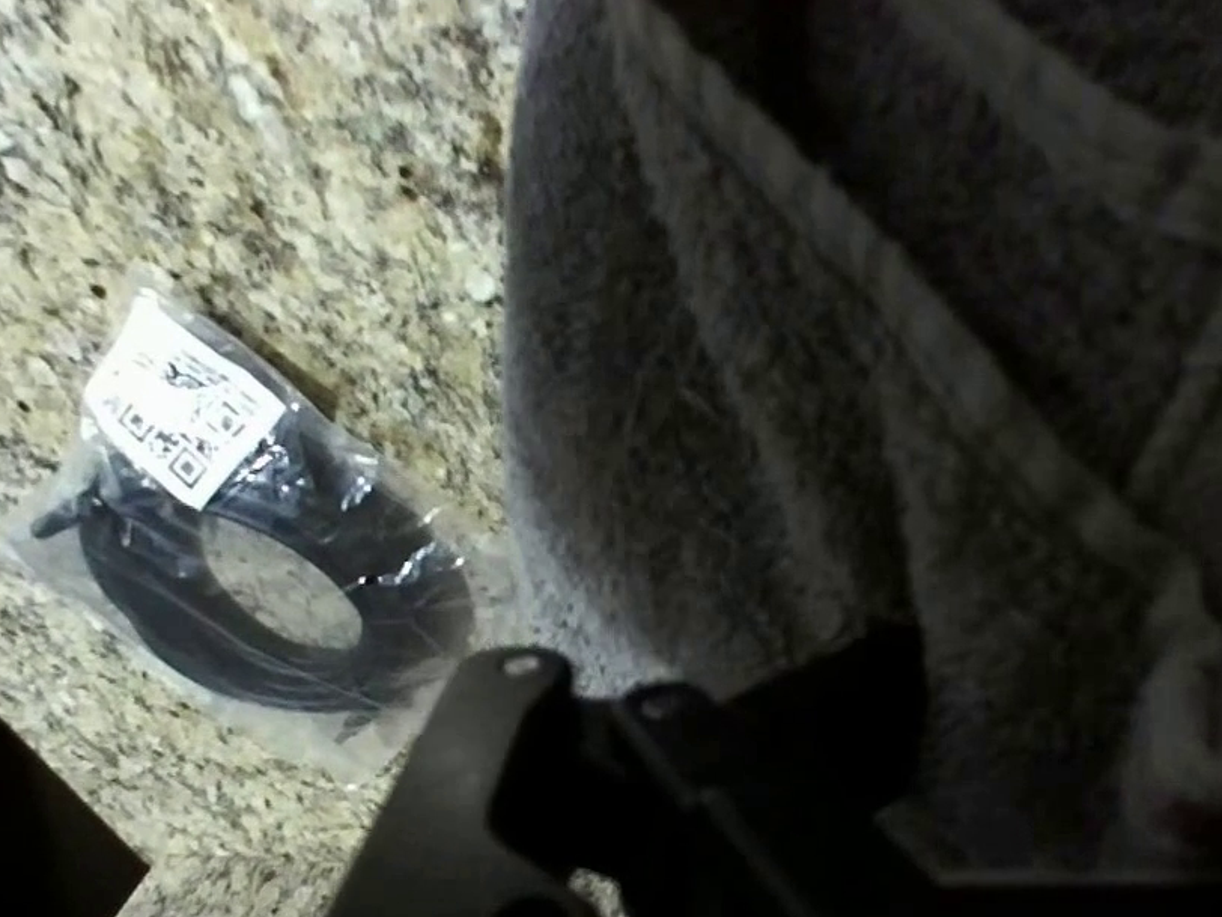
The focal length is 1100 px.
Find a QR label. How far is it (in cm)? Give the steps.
Pixel: (179, 407)
Edges: (107, 351), (243, 461)
Span in the image = √((243 - 107)² + (461 - 351)²) = 175 px
Physical span ≈ 5.3 cm
Distance = focal length · physical span / span in the image = 1100 · 5.3 / 175 = 33.3 cm
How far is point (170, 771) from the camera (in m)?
0.54
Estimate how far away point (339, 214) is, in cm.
31.5
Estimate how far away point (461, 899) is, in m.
0.09
